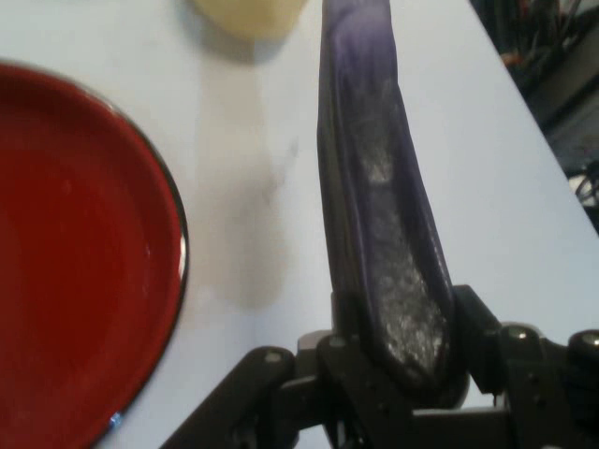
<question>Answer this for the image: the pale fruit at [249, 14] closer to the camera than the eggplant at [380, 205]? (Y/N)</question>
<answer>N</answer>
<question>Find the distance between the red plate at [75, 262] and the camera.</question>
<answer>~317 millimetres</answer>
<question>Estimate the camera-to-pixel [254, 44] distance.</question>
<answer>~388 millimetres</answer>
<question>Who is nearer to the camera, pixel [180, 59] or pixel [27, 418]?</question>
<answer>pixel [27, 418]</answer>
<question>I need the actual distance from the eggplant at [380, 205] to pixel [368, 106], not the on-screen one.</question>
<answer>~35 millimetres</answer>
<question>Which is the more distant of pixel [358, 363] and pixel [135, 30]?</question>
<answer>pixel [135, 30]</answer>
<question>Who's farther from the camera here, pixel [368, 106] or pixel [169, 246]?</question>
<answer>pixel [169, 246]</answer>
